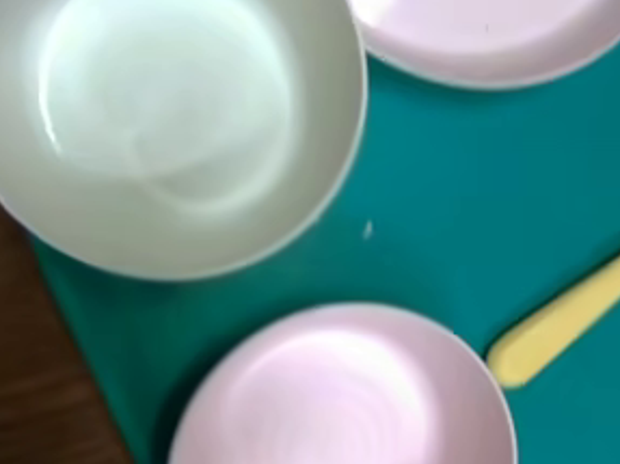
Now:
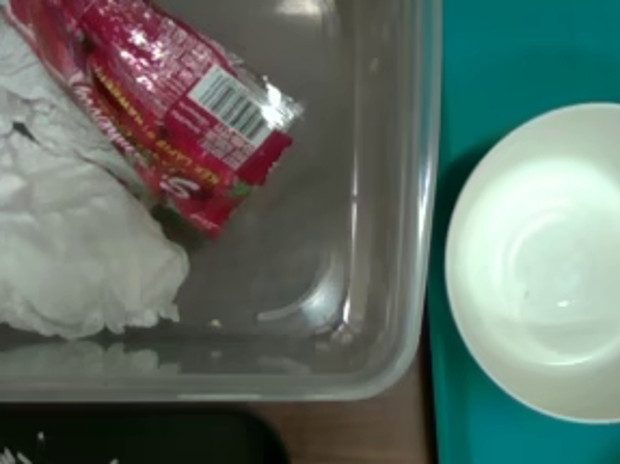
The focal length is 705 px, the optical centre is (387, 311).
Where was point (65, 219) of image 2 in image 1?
out of view
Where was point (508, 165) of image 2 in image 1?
out of view
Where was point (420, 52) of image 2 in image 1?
out of view
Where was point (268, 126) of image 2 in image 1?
out of view
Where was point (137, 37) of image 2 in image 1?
out of view
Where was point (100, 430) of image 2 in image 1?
out of view
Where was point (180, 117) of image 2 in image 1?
out of view
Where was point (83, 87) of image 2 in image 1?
out of view
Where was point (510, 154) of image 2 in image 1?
out of view
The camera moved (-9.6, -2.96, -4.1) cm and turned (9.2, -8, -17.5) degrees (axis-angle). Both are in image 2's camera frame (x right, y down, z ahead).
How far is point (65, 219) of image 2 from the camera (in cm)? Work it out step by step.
In image 1: out of view, so can't triangulate
Depth ≈ 24.8 cm
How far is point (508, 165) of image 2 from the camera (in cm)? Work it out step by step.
In image 1: out of view, so can't triangulate
Depth ≈ 28.2 cm
